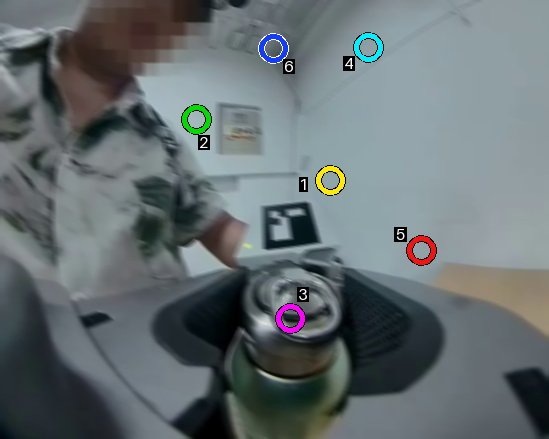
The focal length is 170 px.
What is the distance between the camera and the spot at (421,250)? 0.86 m
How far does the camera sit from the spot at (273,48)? 1.58 m
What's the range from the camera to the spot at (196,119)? 1.51 m
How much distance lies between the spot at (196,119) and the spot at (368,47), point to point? 1.75 m
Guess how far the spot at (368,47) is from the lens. 0.82 m
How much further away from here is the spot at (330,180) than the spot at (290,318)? 1.48 m
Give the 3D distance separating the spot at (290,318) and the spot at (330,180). 1.63 m
